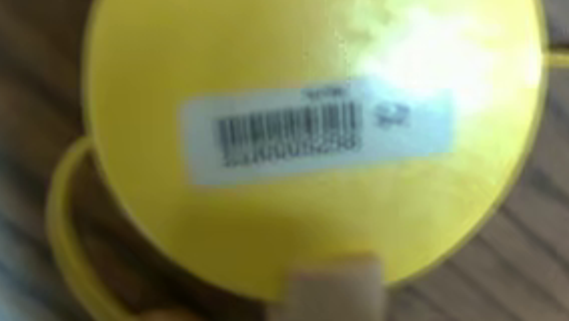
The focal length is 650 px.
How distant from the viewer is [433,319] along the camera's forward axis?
97 mm

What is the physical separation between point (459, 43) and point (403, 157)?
0.044 ft

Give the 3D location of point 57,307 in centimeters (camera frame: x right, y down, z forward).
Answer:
(-3.0, 1.9, 8.4)

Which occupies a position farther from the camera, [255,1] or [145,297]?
[145,297]

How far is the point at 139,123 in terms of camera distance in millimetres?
68

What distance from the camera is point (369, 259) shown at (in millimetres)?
74

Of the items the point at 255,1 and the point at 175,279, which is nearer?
the point at 255,1

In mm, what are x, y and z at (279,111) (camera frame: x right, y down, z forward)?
(0, -5, 68)

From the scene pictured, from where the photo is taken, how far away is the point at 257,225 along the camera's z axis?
2.82 inches

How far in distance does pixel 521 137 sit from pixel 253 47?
0.032 metres

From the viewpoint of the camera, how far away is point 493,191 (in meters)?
0.075

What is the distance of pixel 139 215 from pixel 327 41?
0.089 feet

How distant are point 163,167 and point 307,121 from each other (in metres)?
0.016

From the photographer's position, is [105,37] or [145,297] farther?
[145,297]

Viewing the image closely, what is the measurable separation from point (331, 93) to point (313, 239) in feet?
0.054

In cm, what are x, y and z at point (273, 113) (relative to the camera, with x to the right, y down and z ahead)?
(-0.1, -0.5, 6.8)

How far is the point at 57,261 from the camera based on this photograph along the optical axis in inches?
3.23

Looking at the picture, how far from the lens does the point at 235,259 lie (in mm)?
73

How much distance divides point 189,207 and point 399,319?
4.2 cm

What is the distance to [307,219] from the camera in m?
0.072

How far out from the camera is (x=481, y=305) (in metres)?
0.097
